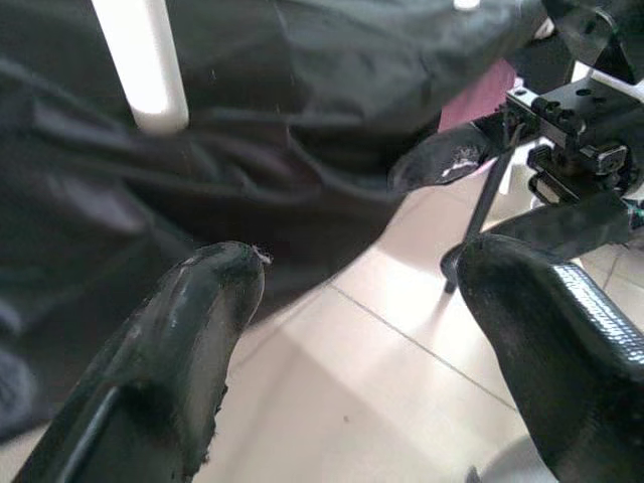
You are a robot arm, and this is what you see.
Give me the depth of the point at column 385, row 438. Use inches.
roughly 31.0in
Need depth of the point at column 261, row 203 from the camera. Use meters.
roughly 0.170m
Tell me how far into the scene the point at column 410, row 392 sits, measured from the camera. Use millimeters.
roughly 840mm
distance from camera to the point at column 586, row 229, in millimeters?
roughly 172mm
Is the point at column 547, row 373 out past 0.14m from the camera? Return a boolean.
false
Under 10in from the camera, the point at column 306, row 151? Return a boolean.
true
